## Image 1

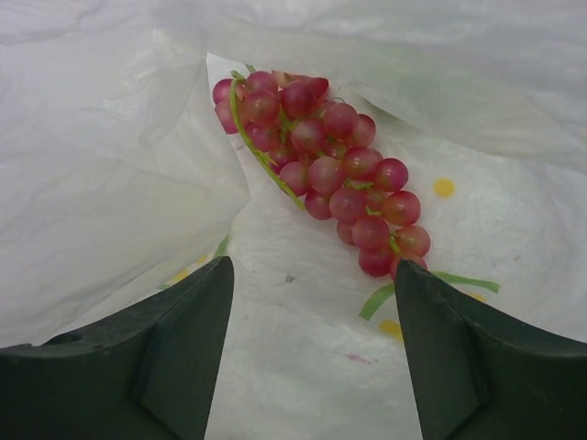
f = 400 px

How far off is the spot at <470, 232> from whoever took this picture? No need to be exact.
Approximately 21 cm.
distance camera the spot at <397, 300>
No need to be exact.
Approximately 15 cm.
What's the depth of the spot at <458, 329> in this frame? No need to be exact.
Approximately 8 cm.
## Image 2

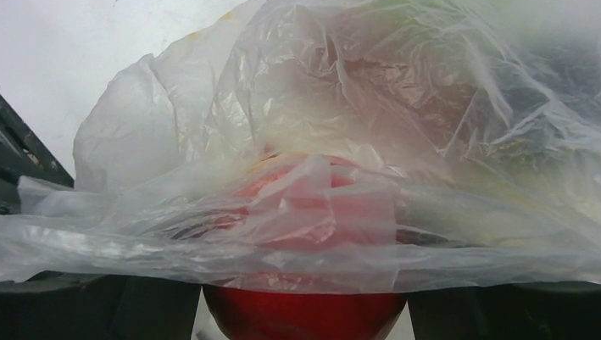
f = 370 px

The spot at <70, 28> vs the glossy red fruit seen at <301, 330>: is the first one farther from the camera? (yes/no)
Yes.
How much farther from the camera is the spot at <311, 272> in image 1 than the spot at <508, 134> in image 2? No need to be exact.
3 cm.
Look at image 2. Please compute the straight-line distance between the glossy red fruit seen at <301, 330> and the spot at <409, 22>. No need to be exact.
Approximately 18 cm.
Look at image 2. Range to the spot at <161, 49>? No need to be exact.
Approximately 31 cm.
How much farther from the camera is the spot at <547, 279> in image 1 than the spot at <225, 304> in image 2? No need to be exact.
9 cm.
